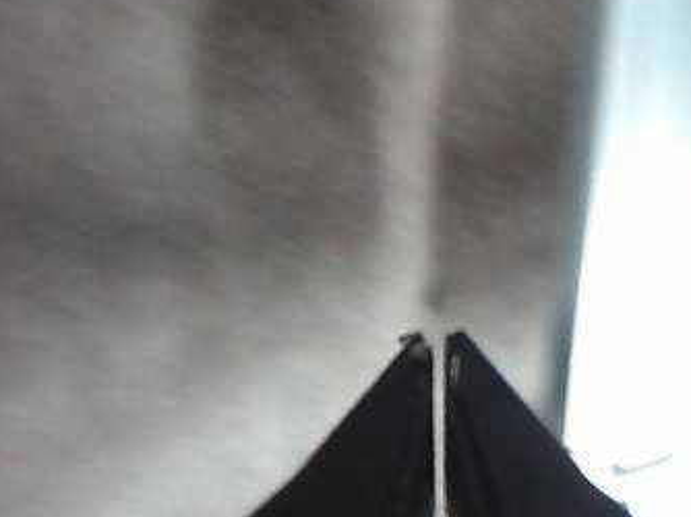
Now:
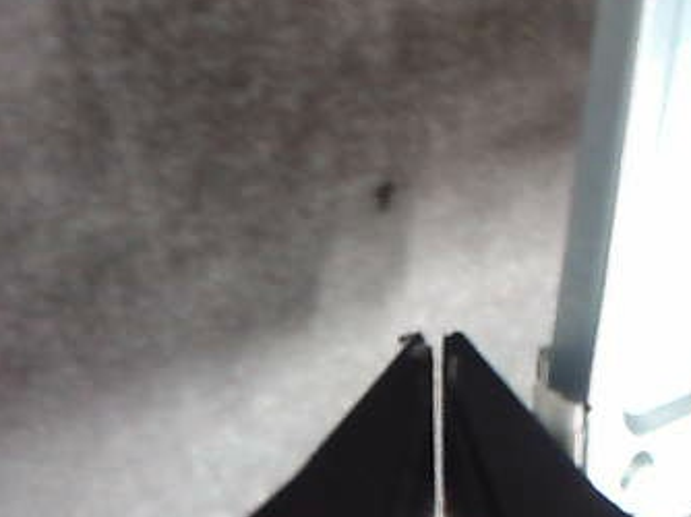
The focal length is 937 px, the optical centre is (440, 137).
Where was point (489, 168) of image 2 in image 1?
[522, 275]
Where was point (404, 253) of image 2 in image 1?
hidden
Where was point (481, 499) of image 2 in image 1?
on the gripper
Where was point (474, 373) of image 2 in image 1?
on the gripper
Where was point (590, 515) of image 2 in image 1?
on the gripper
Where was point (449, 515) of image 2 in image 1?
on the gripper
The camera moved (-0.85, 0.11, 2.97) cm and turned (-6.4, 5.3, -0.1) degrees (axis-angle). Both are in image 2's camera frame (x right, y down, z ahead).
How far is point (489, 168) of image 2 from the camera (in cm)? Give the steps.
Match in image 1: (522, 275)
Lens distortion: small
Without the rotation = (522, 275) rotated by (6.4, -5.3, 0.1) degrees = (434, 169)
Disparity in x = 434 - 489 = -55 px
Pixels from centre = 434 - 440 = -6 px
Depth = (focal length * move right - pixels from centre * move ahead) / disparity = (937 * (-0.85) - (-6) * 2.97) / (-55) = (-796.45 - (-17.82)) / (-55) = -778.63 / (-55) = 14.2 cm
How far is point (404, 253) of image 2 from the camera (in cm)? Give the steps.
Match in image 1: hidden, so can't triangulate
Depth: about 13.7 cm
